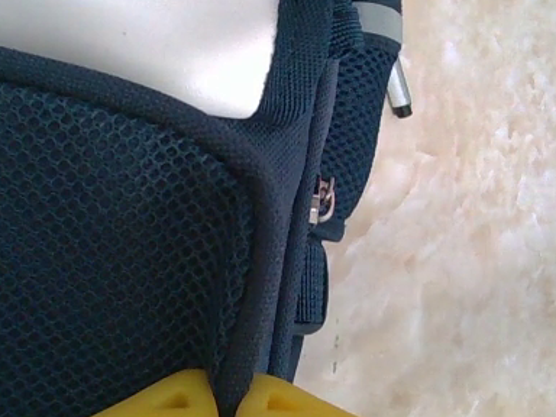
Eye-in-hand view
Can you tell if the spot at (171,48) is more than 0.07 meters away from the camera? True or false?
True
